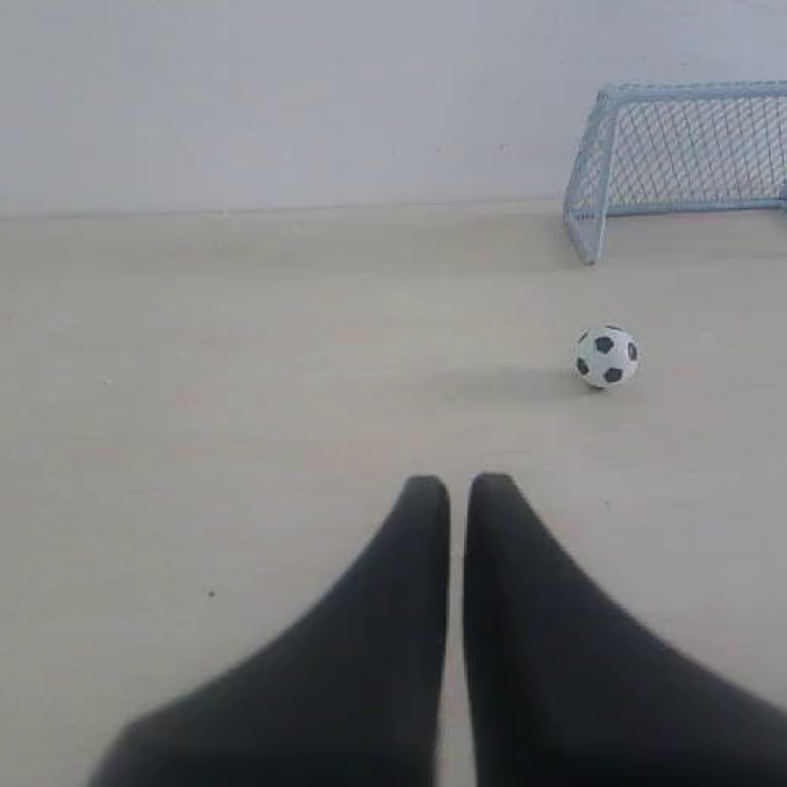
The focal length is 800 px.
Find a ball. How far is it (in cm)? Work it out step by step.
Pixel: (607, 354)
Edges: (576, 357), (640, 357)
Size in the image = 640 − 576 = 64 px
Real size ≈ 3.5 cm
Depth = focal length × real size ÷ size in the image = 800 × 3.5 ÷ 64 = 43.8 cm
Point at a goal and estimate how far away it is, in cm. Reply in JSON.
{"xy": [735, 156], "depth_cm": 67.8}
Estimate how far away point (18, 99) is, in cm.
59.6
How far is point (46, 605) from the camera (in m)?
0.34
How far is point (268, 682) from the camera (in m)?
0.06
